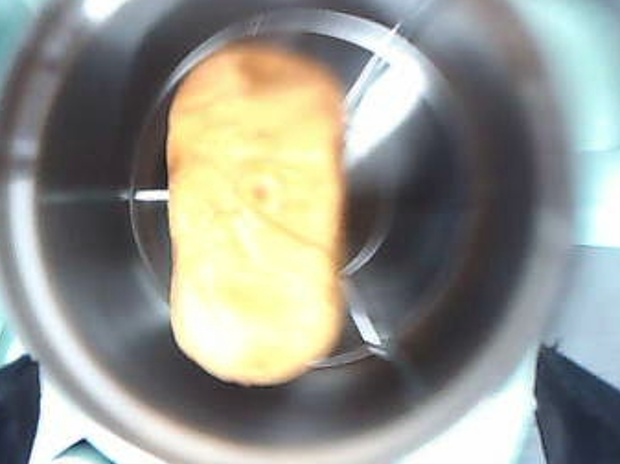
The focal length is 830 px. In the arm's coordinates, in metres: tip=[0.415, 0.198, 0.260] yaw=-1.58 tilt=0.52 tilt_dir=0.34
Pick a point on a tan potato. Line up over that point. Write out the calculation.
Tan potato: at (254, 142)
Where the gripper would land: (366, 333)
Gap right in the image ≈ -0.025 m
Gap up in the image ≈ 0.051 m
Image right, in the arm's axes = (cos(yaw), sin(yaw)) = (cos(-1.58), sin(-1.58)) = (-0.009, -1.000)
Image up, in the arm's axes = (-sin(yaw), cos(yaw)) = (1.000, -0.009)
Move = gap right × image right + gap up × image up = -0.025 × (-0.009, -1.000) + 0.051 × (1.000, -0.009) = (0.051, 0.025) m
Target = tip + move = (0.415, 0.198) + (0.051, 0.025) = (0.466, 0.223) m
Distance to move = √(0.051² + 0.025²) = 0.057 m
Lined up before the move (within 0.02 m)? 0.057 ≥ 0.02, so no
